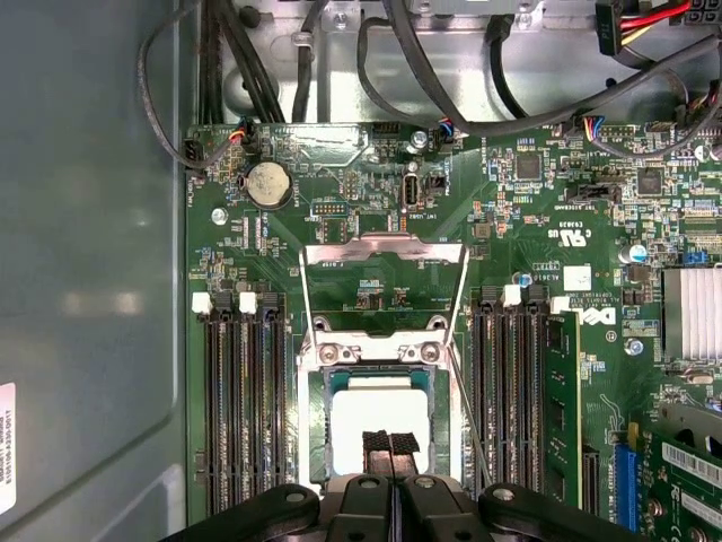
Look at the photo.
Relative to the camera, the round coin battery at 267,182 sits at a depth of 205 mm.
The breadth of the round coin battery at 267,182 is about 20 mm.
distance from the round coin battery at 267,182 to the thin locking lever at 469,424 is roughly 145 mm
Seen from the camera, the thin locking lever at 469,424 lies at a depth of 205 mm.
